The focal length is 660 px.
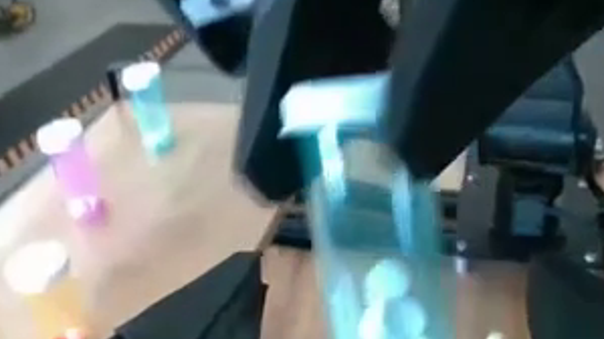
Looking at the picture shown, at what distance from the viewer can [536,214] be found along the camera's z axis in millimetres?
537

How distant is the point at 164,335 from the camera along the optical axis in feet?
0.24

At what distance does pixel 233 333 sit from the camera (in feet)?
0.28

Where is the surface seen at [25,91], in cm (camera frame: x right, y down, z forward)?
(-128.0, -36.2, 312.7)

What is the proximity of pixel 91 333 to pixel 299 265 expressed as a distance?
0.918 ft

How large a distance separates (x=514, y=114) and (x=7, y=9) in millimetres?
3834

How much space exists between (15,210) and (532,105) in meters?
0.39

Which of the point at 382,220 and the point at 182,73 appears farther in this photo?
the point at 182,73

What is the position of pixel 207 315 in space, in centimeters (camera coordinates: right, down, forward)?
(-1.1, 1.8, 8.0)

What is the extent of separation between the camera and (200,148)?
50.0 cm

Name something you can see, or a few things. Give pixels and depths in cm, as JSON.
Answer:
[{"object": "pale blue-green bottle", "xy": [374, 299], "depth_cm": 10.7}]

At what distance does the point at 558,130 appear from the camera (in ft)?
1.62

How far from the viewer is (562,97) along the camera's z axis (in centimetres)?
49.1

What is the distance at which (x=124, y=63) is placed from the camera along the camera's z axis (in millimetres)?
3279

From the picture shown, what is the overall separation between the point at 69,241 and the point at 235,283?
0.36 m

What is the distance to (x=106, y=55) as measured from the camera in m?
3.38
